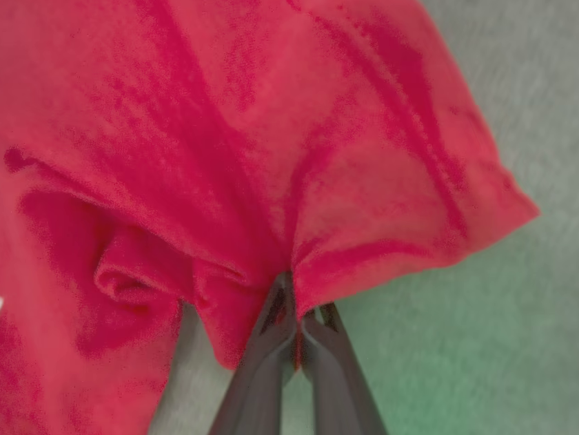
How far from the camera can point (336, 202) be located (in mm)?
96

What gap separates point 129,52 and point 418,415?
0.144 m

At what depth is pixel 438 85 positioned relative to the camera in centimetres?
9.6

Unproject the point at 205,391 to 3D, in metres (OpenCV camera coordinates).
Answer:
(-0.027, 0.056, 0.108)

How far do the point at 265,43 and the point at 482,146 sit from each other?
69mm

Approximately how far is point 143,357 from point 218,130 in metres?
0.073

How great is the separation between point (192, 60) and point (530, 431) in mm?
156

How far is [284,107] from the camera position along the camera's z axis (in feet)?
0.325

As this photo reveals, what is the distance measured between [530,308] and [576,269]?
0.019m

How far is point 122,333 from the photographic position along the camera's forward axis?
0.338 ft

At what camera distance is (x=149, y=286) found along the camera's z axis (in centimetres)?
10.5

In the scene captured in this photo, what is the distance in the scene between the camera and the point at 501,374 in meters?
0.103

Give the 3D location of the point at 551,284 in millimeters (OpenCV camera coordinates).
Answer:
(80, 20, 102)

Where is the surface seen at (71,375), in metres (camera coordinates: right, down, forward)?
(-0.067, 0.048, 0.102)

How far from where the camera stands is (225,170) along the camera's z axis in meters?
0.102

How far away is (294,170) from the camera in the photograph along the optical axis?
0.101 m

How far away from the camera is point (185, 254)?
0.103 metres

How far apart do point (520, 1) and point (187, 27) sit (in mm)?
104
